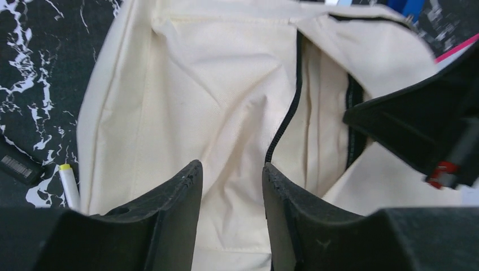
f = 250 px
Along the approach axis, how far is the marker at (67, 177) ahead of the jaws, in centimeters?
5.9 centimeters

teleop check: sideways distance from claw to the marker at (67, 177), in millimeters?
Left: 189 millimeters

